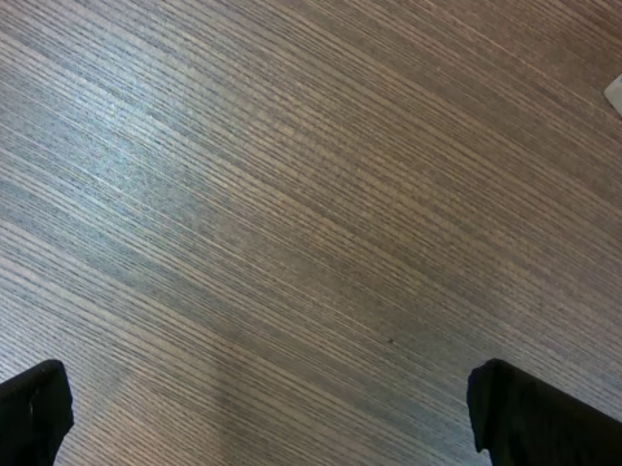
(1) What's the spatial distance between the point at column 428, row 414 and the point at column 509, row 31?
1: 10.7 centimetres
2: 3.7 centimetres
3: 6.3 centimetres
4: 18.3 centimetres
Solution: 4
(2) Camera distance of the point at column 143, row 128?
1: 8.0 centimetres
2: 12.1 centimetres
3: 18.3 centimetres
Solution: 3
(3) The point at column 233, row 303 is how far from the camera?
1: 18.8 centimetres
2: 26.5 centimetres
3: 9.5 centimetres
4: 13.3 centimetres
Solution: 1
(4) The point at column 465, row 443 to the point at column 112, row 383, how far?
1: 28.8 centimetres
2: 50.4 centimetres
3: 88.1 centimetres
4: 16.5 centimetres
Solution: 4
(5) Camera-to-point at column 509, row 31 range?
1: 31.2 centimetres
2: 20.4 centimetres
Solution: 2
(6) the depth at the point at column 428, row 414?
1: 11.3 centimetres
2: 19.9 centimetres
3: 34.9 centimetres
4: 61.3 centimetres
Solution: 2
(7) how far is it the point at column 233, row 303 to the point at column 127, row 240
1: 38.1 centimetres
2: 20.0 centimetres
3: 5.5 centimetres
4: 10.5 centimetres
Solution: 3
